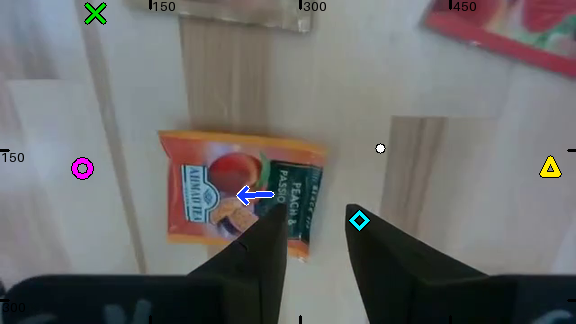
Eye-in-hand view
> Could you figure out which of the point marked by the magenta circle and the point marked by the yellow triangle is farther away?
the point marked by the magenta circle
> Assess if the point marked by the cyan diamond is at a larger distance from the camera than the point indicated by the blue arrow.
no
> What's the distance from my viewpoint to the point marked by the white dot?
135 millimetres from the camera.
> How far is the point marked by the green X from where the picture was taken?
It's about 125 millimetres away.
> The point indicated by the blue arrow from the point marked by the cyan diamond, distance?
approx 72 millimetres
